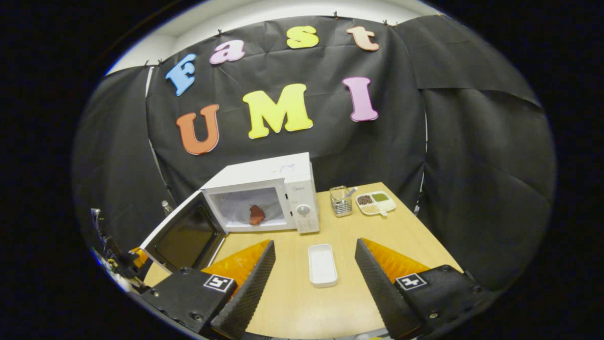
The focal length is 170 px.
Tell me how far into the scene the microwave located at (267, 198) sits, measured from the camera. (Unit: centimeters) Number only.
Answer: 73.7
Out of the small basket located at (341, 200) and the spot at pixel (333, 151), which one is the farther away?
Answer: spot at pixel (333, 151)
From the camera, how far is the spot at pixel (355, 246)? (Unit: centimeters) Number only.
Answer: 43.8
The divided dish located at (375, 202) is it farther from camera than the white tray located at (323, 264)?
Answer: Yes
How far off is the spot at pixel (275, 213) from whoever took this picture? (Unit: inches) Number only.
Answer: 25.3
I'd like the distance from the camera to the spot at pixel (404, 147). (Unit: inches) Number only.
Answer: 33.3
